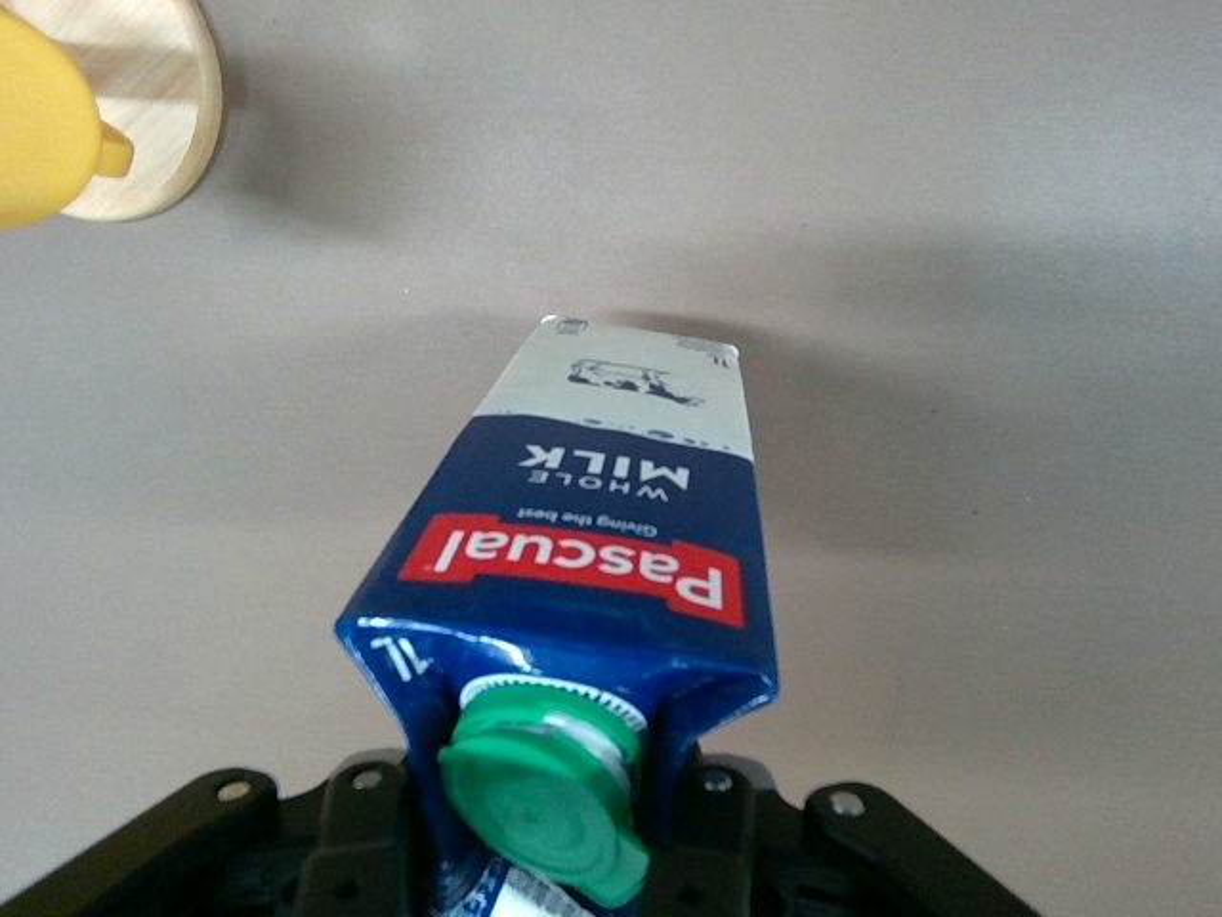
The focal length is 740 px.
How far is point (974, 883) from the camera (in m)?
0.092
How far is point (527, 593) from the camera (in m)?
0.112
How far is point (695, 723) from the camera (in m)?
0.109
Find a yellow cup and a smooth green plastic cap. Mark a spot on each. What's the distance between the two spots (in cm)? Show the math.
Yellow cup: pixel (58, 142), depth ≈ 22.8 cm
Smooth green plastic cap: pixel (541, 763), depth ≈ 10.3 cm
Offset across the image ≈ 21.6 cm
Depth offset = 22.8 - 10.3 = 12.5 cm
Distance = √(offset across the image² + depth offset²) = √(21.6² + 12.5²) = 25.0 cm
